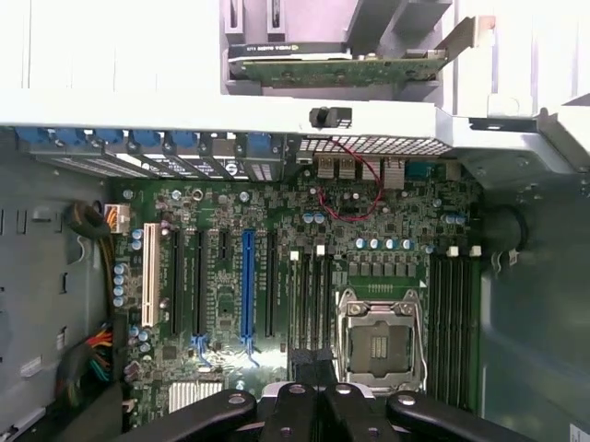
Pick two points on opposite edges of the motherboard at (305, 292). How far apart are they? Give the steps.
Real size ~ 27.7 cm
Edges: (115, 303), (429, 286)
Size in the image = sqrt((429 - 115)**2 + (303 - 286)**2) = 314 px
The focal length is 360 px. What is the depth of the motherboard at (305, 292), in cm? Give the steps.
Distance = focal length * real size / size in the image = 360 * 27.7 / 314 = 31.8 cm
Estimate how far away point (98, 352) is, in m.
0.28
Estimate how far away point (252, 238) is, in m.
0.32
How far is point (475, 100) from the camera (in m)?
0.34
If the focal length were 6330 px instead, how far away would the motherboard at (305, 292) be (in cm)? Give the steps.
Distance = focal length * real size / size in the image = 6330 * 27.7 / 314 = 558.4 cm
